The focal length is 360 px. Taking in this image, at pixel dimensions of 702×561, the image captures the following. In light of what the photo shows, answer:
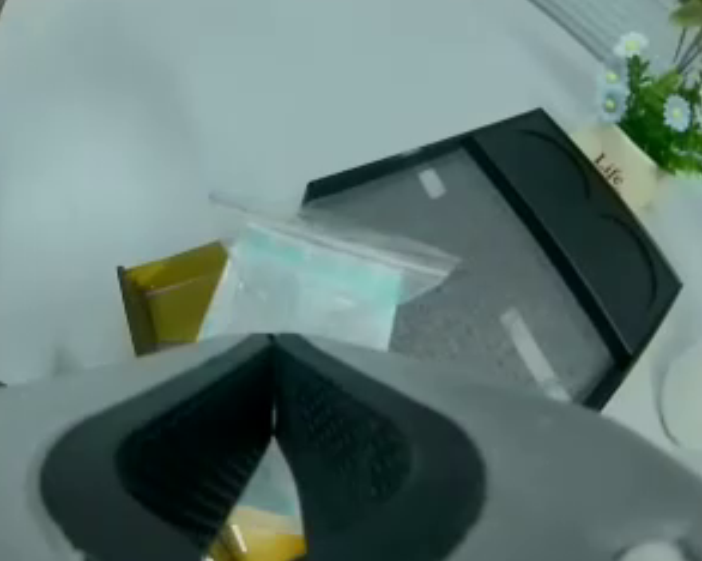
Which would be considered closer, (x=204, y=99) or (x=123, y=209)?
(x=123, y=209)

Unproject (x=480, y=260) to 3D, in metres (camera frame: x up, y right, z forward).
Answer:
(0.011, 0.085, 0.245)

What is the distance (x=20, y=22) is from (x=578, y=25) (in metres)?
1.023

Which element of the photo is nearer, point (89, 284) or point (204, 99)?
point (89, 284)

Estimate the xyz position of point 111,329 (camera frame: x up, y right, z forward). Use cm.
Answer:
(-4.2, -15.5, 21.7)

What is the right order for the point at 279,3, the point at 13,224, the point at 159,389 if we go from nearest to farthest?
1. the point at 159,389
2. the point at 13,224
3. the point at 279,3

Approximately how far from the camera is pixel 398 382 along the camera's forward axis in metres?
0.091

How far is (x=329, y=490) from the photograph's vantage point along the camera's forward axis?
0.100 metres

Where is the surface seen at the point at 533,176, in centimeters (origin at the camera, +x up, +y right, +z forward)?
(7.3, 14.6, 27.3)

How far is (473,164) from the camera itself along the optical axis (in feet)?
0.900

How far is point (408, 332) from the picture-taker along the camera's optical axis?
0.214m

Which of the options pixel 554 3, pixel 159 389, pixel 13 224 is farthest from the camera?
pixel 554 3

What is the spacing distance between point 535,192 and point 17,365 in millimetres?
385

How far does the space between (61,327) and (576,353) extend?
1.113ft

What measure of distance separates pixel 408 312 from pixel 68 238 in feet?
0.799

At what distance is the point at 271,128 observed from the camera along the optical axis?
31.0 cm

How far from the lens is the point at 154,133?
0.890 feet

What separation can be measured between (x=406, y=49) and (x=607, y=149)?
278mm

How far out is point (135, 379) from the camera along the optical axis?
3.06 inches

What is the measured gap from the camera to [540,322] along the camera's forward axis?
241mm

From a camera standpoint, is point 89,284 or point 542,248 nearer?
point 89,284

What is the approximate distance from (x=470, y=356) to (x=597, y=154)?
12.62 inches

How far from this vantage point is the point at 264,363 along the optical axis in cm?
10.9
